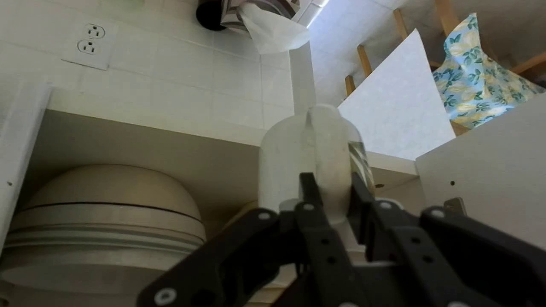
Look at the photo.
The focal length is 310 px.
delta depth the point at (126, 15) vs the point at (186, 121) in cm? Round it. Reply in plain English.
Answer:
The point at (126, 15) is 36 cm farther back.
For the log: distance between the point at (126, 15) and the point at (439, 69) in cm? Round it. Reply in plain English.
Answer:
approx 163 cm
please estimate depth for the point at (337, 142)
Give it in cm. Round it. Reply in plain English.
Answer:
17 cm or so.
Estimate how far from the lens the point at (439, 69) is. Give it in cm. Round it. Reply in plain English.
Answer:
Depth: 171 cm.
Is it the point at (222, 76) or the point at (92, 216) that's farther from the camera? Reply in plain English.
Answer:
Looks like the point at (222, 76).
40 cm: is the point at (366, 97) farther than that from the camera? Yes or no?
Answer:
Yes.
